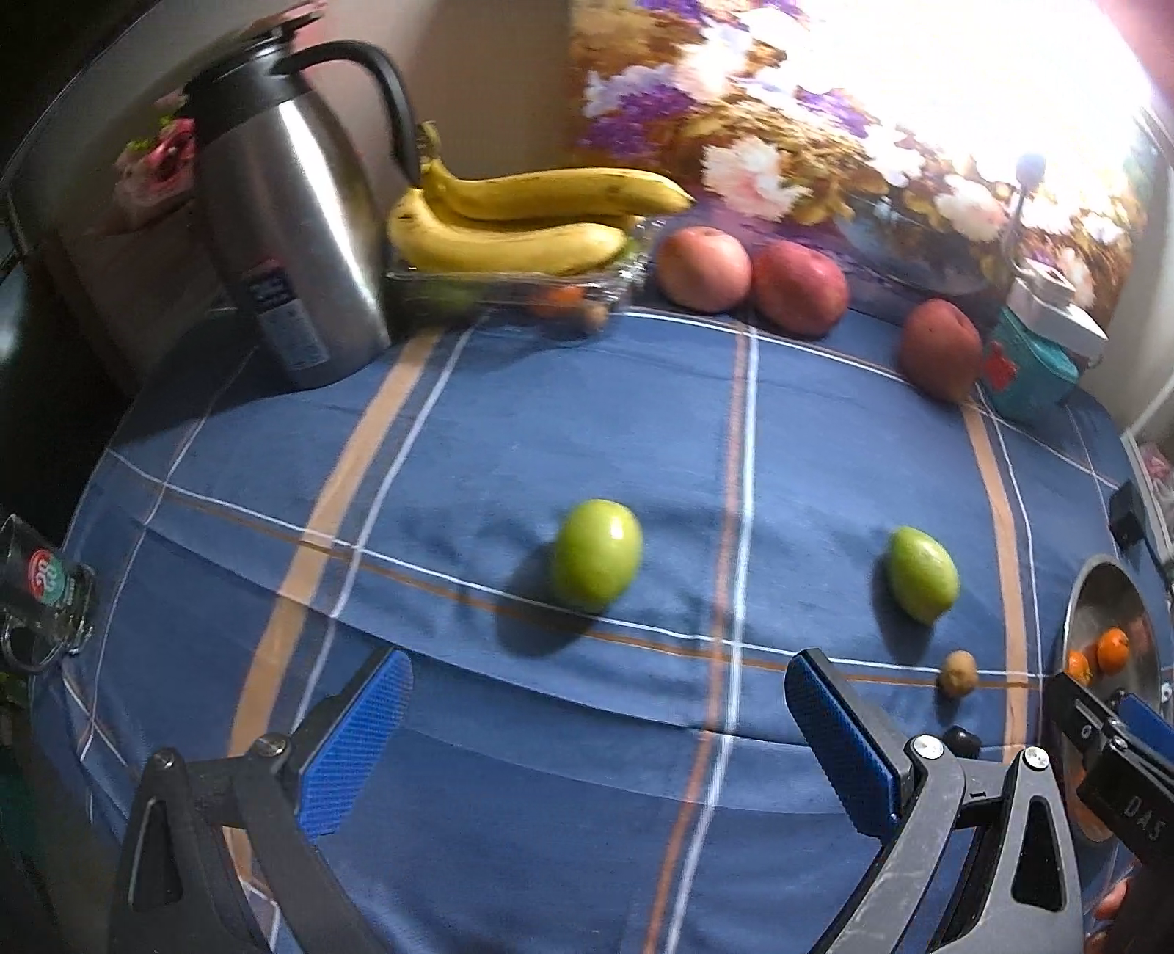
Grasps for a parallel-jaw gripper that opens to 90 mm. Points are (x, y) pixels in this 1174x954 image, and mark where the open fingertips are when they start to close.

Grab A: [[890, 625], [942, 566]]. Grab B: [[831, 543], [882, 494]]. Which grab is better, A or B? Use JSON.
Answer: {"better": "A", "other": "misses"}

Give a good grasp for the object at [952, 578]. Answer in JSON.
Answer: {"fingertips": [[871, 534], [947, 622]]}

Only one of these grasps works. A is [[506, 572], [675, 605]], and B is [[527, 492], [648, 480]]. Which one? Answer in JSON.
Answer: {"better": "A", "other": "misses"}

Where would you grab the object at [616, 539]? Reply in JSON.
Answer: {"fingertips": [[535, 551], [657, 578]]}

